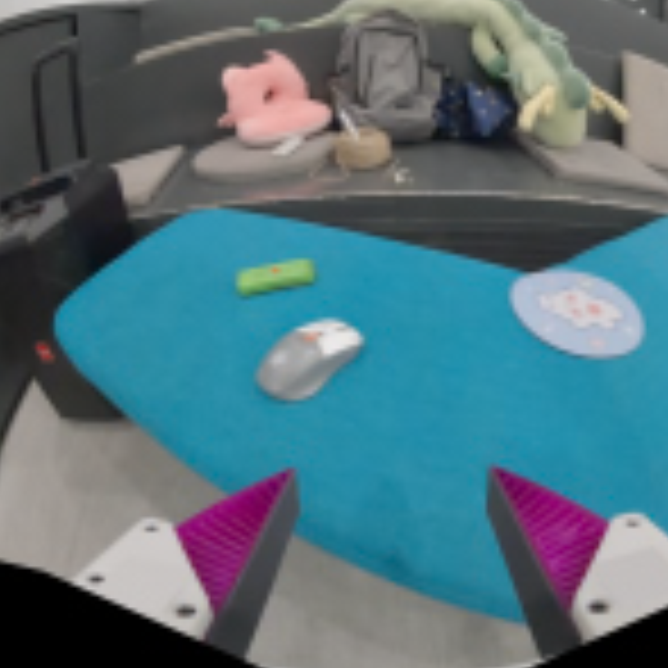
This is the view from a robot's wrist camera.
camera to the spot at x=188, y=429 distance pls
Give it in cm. 39.5 cm
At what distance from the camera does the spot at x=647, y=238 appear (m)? 0.633 m
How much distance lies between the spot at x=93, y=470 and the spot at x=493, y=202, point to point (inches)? 45.6 in
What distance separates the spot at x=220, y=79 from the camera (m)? 1.111 m
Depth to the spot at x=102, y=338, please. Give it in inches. 20.3 in
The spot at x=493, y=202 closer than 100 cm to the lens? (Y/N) Y
